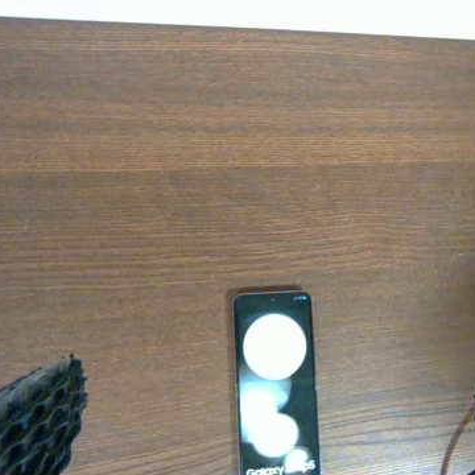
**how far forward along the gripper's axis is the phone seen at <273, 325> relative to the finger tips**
23.9 cm ahead.

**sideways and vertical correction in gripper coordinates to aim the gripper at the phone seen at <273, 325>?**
It's 1.5 cm left and 16.6 cm down in the gripper's frame.

